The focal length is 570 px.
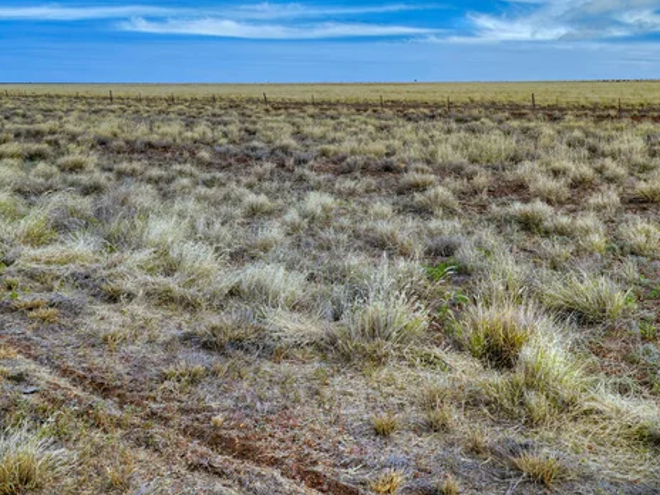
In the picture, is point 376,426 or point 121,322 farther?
point 121,322

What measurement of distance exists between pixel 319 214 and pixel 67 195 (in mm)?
4762

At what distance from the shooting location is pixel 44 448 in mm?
3175

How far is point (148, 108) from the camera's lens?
41770 millimetres

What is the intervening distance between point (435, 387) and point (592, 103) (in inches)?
1931

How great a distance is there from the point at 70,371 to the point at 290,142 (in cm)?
1603

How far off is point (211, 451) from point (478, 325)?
2472 mm

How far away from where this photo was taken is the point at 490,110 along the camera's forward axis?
3817cm

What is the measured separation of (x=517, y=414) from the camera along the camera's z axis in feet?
12.3

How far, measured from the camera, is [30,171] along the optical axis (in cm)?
1399

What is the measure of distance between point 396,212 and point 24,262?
6.31 meters

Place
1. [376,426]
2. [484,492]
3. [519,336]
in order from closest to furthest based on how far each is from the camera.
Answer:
[484,492] < [376,426] < [519,336]

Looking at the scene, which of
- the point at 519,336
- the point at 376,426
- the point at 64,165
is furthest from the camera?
the point at 64,165

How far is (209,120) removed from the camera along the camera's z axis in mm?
31283

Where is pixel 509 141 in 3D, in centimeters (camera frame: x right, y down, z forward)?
(593, -350, 1893)

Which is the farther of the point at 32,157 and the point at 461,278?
the point at 32,157

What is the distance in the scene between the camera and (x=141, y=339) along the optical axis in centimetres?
484

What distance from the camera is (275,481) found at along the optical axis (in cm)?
314

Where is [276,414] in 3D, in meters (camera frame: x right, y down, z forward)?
(-0.36, 1.11, 3.80)

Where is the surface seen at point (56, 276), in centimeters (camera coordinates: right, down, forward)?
(-303, 32, 626)

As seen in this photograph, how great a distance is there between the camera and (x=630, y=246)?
7873 mm

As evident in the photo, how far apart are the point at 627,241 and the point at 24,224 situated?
329 inches

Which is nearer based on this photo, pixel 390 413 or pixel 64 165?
pixel 390 413
